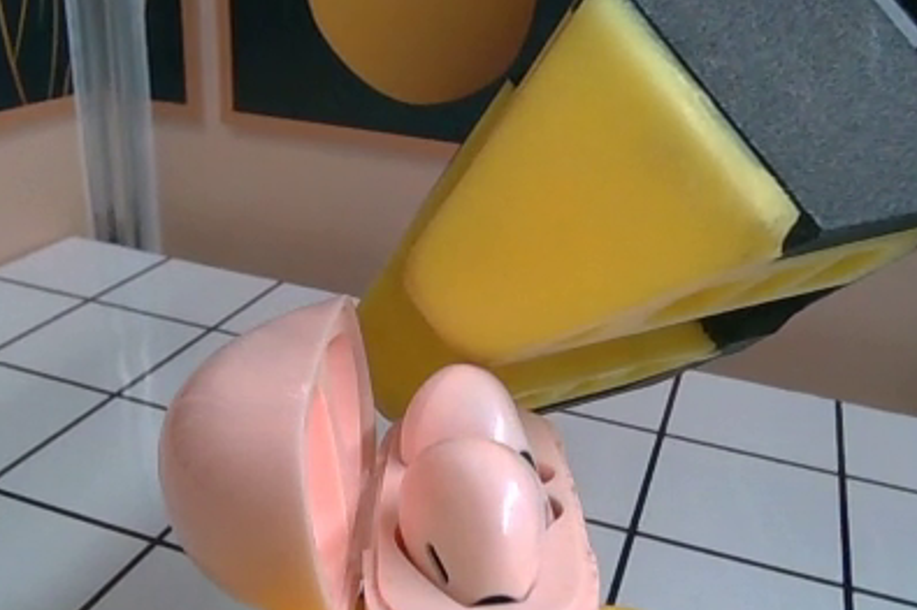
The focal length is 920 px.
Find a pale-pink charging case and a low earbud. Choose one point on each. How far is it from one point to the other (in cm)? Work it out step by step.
Pale-pink charging case: at (279, 485), depth ≈ 6.9 cm
Low earbud: at (470, 492), depth ≈ 7.5 cm
Difference in the image plane ≈ 1.4 cm
Depth difference = 7.5 − 6.9 = 0.6 cm
Total distance = √(difference in the image plane² + depth difference²) = √(1.4² + 0.6²) = 1.5 cm
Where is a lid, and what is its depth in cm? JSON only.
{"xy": [268, 430], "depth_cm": 7.1}
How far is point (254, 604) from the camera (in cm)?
7.4
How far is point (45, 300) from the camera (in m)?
0.639
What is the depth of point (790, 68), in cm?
9.9
